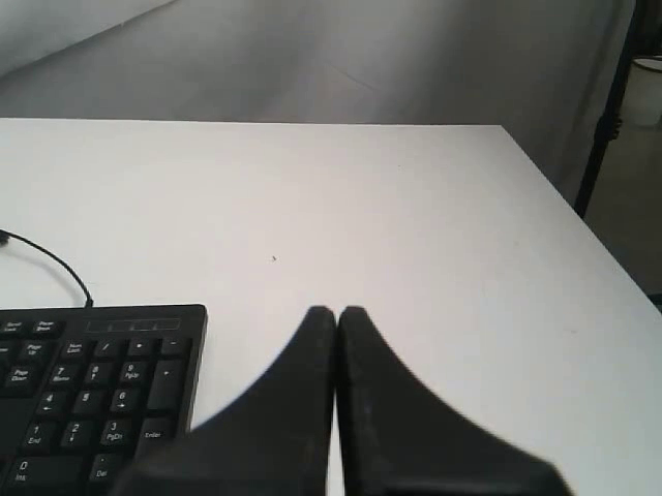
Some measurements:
> From the camera's point of view, is the dark stand located at <610, 102> more than 50 centimeters away?
A. No B. Yes
B.
> Given the keyboard located at <92, 389> and the point at <488, 303>, return the one farther from the camera.
A. the point at <488, 303> B. the keyboard located at <92, 389>
A.
> what depth is the point at <408, 165> at
A. 83.0 centimeters B. 58.1 centimeters
B.
> Give me the range from the camera to the point at <183, 218>.
A. 47.4 centimeters B. 90.2 centimeters
A.
> Could you estimate how far the point at <58, 425> is from the camera?
A. 6.4 centimeters B. 26.8 centimeters C. 13.1 centimeters D. 3.1 centimeters
B.
> Work out how far the point at <179, 436> is from the camera's viewpoint.
A. 17.4 centimeters B. 26.8 centimeters C. 41.4 centimeters
B.
